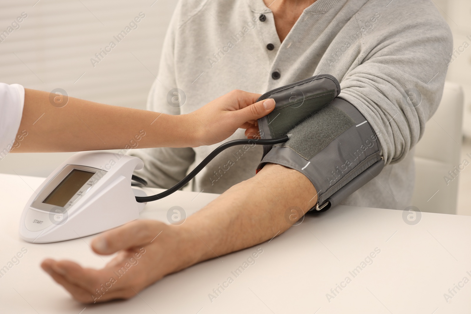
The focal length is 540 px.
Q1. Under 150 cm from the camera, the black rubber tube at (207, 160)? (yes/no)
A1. yes

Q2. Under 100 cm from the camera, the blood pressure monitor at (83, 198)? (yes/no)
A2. yes

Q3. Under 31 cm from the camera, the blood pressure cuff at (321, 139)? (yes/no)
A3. no

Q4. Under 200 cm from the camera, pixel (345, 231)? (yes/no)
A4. yes

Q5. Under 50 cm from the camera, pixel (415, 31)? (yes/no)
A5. no

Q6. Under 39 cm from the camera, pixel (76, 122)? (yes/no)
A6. no

